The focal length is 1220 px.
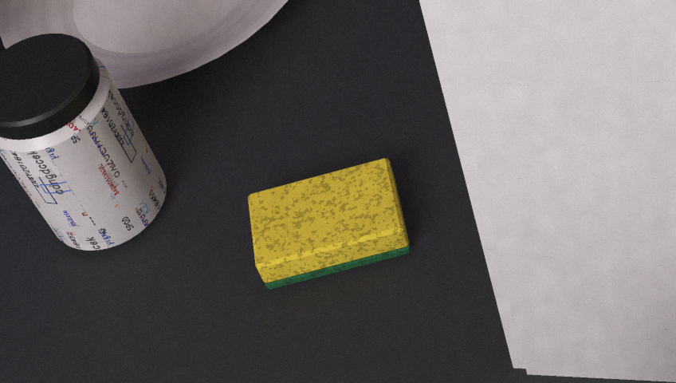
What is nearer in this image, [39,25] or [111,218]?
[111,218]

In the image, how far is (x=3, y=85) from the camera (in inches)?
27.58

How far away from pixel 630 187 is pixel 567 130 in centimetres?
4.3

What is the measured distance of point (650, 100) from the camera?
0.461 metres

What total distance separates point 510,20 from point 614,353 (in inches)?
9.17

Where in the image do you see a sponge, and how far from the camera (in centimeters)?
(328,223), 70.7 centimeters

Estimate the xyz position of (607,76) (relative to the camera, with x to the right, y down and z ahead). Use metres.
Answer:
(0.100, -0.043, 0.455)

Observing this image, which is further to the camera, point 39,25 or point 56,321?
point 39,25

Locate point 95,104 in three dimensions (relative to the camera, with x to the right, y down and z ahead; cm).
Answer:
(-13.9, -5.0, 69.8)

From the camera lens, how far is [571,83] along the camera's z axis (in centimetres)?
46.1

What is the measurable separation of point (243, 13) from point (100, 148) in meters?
0.198

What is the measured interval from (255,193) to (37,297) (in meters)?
0.153

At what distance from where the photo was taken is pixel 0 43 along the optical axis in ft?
3.036

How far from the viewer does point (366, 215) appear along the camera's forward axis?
0.704m

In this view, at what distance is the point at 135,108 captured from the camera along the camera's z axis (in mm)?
844

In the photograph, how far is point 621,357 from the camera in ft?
2.008

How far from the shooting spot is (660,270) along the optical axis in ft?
1.791
